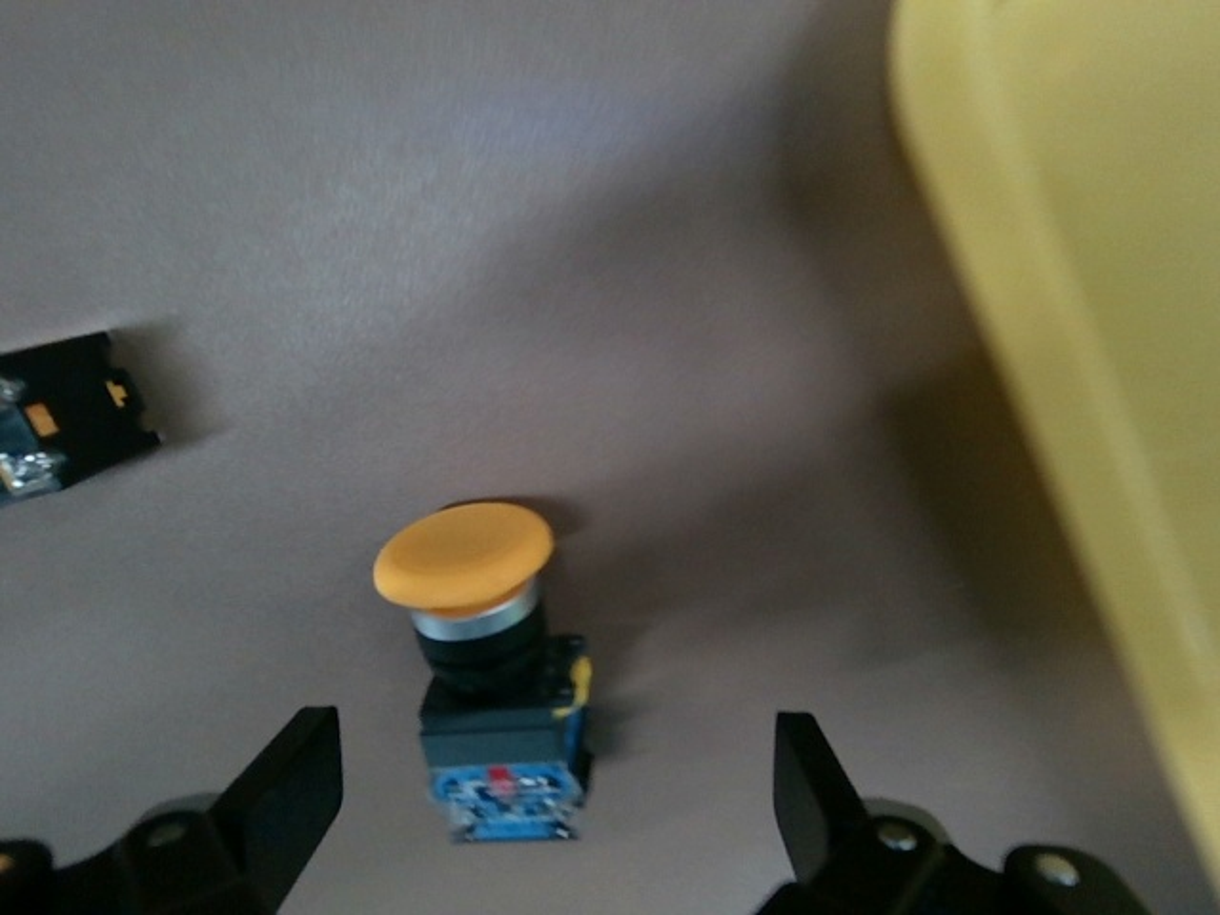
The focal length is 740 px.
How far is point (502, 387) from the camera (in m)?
0.17
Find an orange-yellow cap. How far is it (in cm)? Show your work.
Position in the image: (464, 561)
Edges: (381, 595), (546, 524)
Size in the image = sqrt((546 - 381)^2 + (595 - 524)^2) = 180 px
Physical size ≈ 3.9 cm
Depth = focal length * physical size / size in the image = 740 * 3.9 / 180 = 16.0 cm
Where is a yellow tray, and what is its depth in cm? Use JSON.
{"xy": [1060, 122], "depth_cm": 14.6}
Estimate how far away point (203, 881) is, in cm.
9.5
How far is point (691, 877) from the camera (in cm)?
21.7
